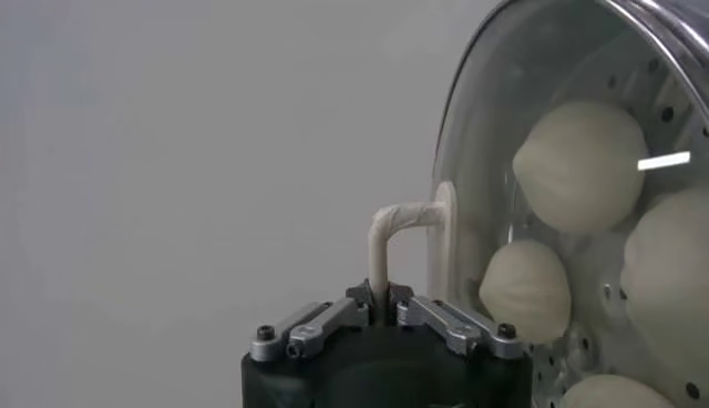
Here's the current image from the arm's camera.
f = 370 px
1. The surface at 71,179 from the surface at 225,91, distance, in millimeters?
254 mm
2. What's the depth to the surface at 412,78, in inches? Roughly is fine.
23 in
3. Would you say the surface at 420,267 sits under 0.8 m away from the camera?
yes
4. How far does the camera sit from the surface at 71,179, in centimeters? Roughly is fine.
52 cm
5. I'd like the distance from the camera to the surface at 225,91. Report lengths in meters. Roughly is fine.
0.56 m
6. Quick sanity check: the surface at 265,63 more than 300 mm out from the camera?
yes
